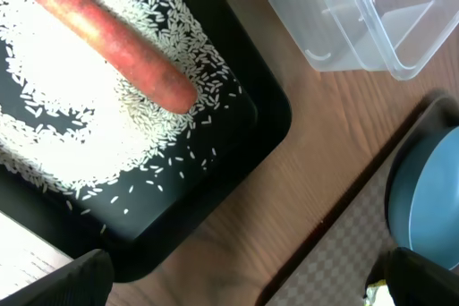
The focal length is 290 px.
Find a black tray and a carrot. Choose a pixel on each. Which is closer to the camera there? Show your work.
Black tray: at (141, 242), depth ≈ 22.9 cm
Carrot: at (137, 59), depth ≈ 18.6 cm
Depths: 18.6 < 22.9
Closer to the camera: carrot
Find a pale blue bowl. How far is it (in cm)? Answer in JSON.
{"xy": [443, 186], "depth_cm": 42.4}
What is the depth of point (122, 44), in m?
0.182
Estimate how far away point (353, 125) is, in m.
0.329
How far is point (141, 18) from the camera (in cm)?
20.6
